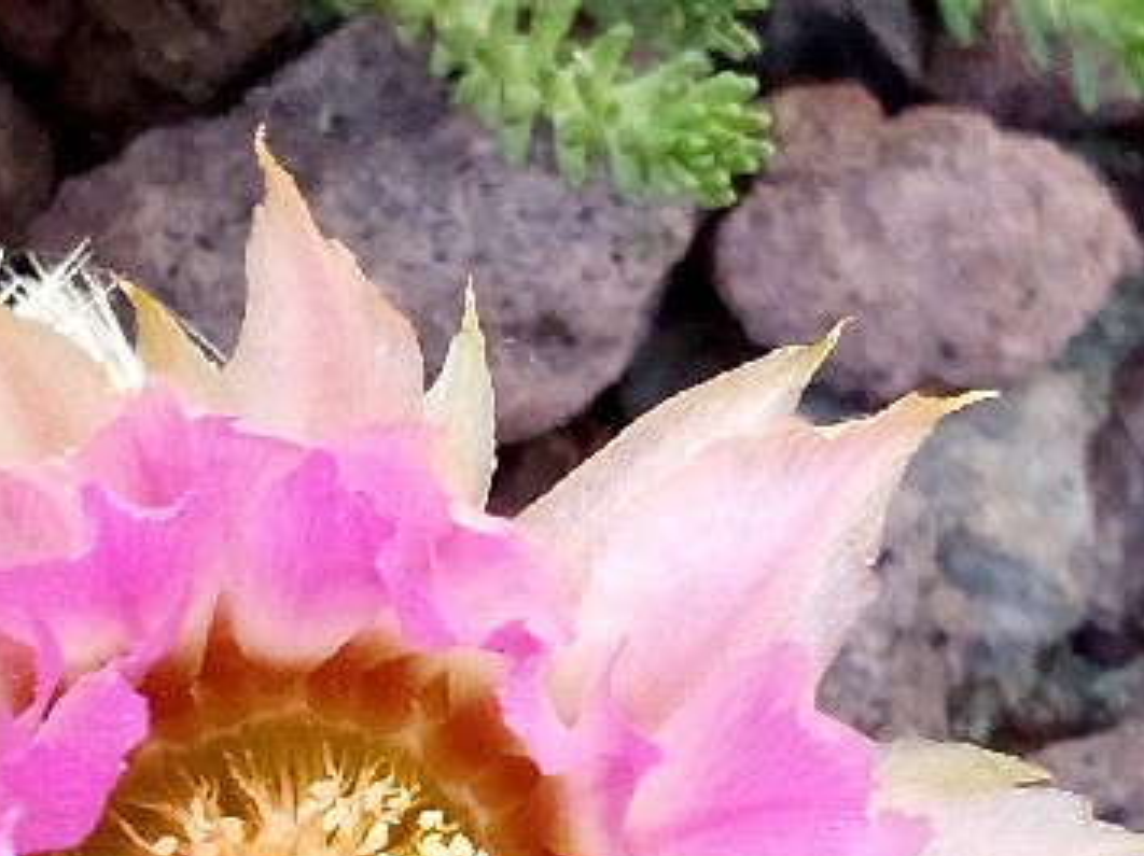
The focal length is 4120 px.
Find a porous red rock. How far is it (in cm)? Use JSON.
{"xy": [389, 221], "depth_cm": 25.1}
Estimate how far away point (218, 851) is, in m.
0.18
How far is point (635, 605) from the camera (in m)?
0.18
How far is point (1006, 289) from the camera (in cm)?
25.7
